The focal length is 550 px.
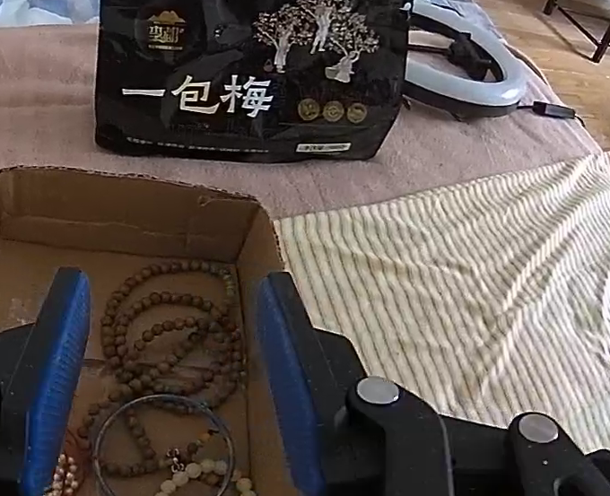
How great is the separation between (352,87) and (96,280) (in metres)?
0.235

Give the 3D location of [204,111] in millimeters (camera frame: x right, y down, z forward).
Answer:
(-71, -98, 386)

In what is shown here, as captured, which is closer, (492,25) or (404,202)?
(404,202)

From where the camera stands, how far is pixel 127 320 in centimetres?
29.8

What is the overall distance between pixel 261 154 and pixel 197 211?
0.131 m

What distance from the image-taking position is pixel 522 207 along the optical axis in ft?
1.587

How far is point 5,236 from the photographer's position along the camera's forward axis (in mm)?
303

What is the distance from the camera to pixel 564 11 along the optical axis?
1.932 metres

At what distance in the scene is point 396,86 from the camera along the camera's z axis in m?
0.419

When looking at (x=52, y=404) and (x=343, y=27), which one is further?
(x=343, y=27)

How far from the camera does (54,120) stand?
392 mm

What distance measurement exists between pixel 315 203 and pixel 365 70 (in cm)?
10.8

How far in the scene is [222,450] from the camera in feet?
0.910

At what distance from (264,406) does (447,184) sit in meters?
0.283

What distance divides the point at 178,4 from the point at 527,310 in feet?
1.116

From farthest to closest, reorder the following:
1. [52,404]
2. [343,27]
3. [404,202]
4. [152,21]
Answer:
[404,202]
[343,27]
[152,21]
[52,404]

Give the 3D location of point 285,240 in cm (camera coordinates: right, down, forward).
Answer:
(-1.3, -0.5, 38.3)

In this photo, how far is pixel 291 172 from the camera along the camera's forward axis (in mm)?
437

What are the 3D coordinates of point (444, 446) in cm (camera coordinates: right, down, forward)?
(2.1, 2.9, 7.5)

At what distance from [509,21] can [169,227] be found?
68.74 inches

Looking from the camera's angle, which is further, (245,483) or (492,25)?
(492,25)

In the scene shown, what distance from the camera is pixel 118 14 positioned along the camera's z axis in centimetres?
32.6

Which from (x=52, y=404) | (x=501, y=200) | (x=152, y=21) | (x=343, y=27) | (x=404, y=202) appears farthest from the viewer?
(x=501, y=200)
